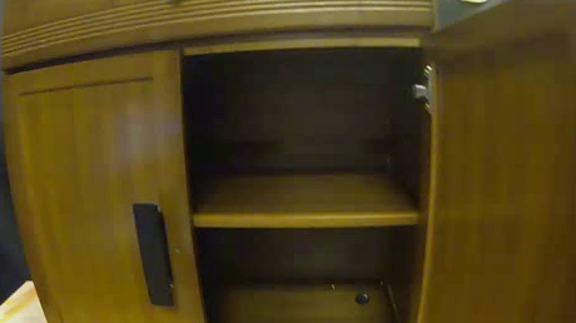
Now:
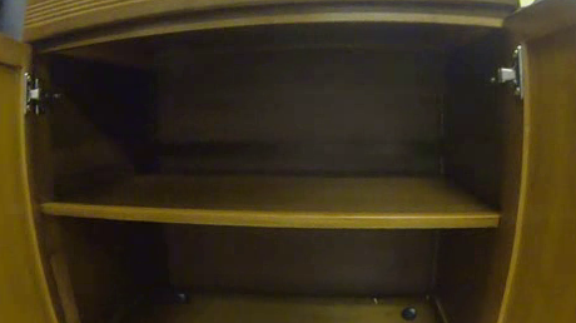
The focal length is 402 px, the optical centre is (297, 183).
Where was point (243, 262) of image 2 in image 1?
[213, 253]
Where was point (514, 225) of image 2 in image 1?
[427, 224]
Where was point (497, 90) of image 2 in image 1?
[417, 103]
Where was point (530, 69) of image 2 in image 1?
[437, 88]
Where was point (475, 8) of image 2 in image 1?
[393, 30]
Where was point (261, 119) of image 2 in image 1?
[222, 122]
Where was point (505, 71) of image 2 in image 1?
[419, 88]
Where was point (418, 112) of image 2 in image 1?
[367, 112]
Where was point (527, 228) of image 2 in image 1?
[436, 227]
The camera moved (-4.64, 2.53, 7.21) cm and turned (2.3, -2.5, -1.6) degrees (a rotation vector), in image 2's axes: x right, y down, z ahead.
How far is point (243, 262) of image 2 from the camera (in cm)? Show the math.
Match in image 1: (213, 253)
Lens distortion: too large to triangulate
Estimated depth ≈ 83.4 cm
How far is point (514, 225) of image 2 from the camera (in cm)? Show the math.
Match in image 1: (427, 224)
Lens distortion: too large to triangulate
Estimated depth ≈ 35.4 cm
